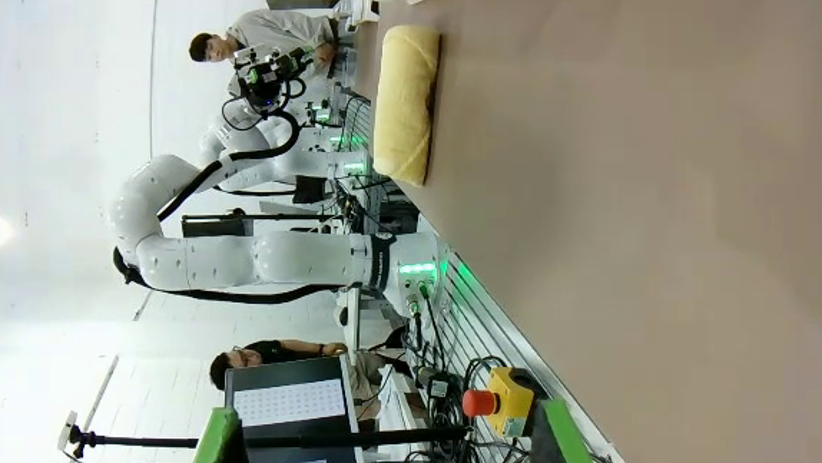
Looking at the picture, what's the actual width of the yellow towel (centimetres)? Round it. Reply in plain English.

Something like 8 cm.

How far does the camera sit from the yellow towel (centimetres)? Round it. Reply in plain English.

I'd say 67 cm.

